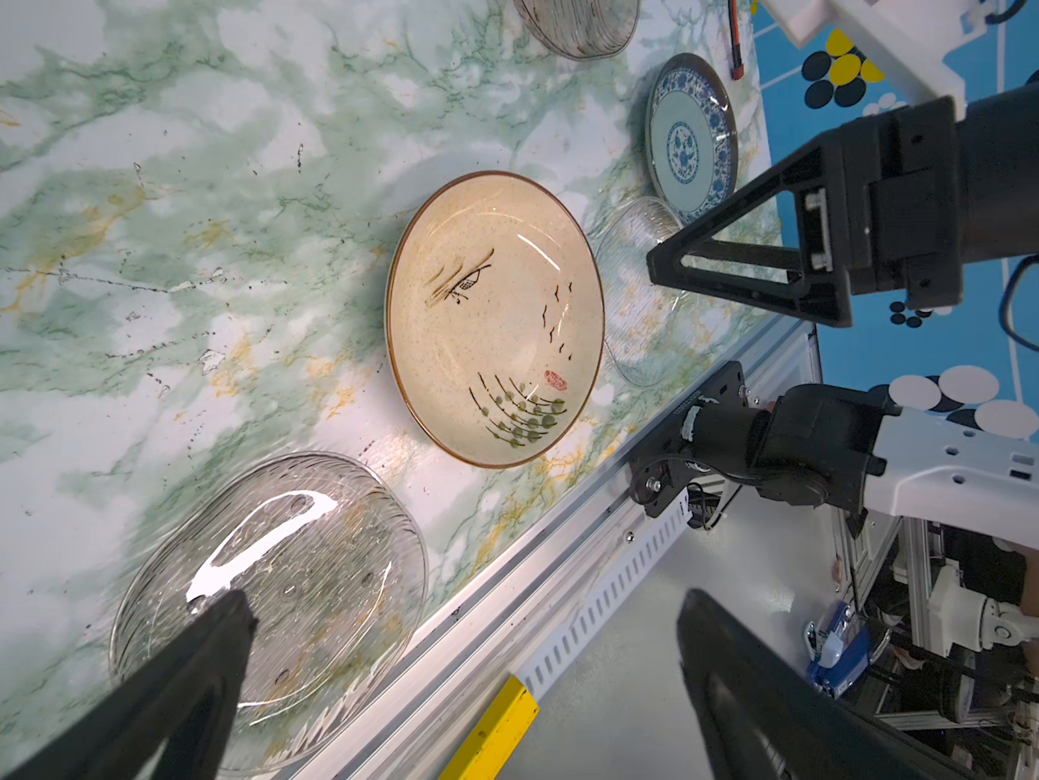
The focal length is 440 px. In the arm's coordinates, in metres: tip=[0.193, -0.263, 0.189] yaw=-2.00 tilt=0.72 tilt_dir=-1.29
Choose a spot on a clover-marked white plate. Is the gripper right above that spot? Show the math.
Clover-marked white plate: pixel (494, 283)
Where the gripper would land: (283, 457)
Offset right in the image ≈ 0.138 m
Offset up in the image ≈ 0.098 m
Image right, in the arm's axes = (cos(yaw), sin(yaw)) = (cos(-2.00), sin(-2.00)) = (-0.416, -0.909)
Image up, in the arm's axes = (-sin(yaw), cos(yaw)) = (0.909, -0.416)
Move = offset right × image right + offset up × image up = 0.138 × (-0.416, -0.909) + 0.098 × (0.909, -0.416) = (0.032, -0.166) m
Target = tip + move = (0.193, -0.263) + (0.032, -0.166) = (0.225, -0.429) m
Distance to move = √(0.032² + (-0.166)²) = 0.169 m
Lined up (within 0.02 m)? 0.169 ≥ 0.02, so no
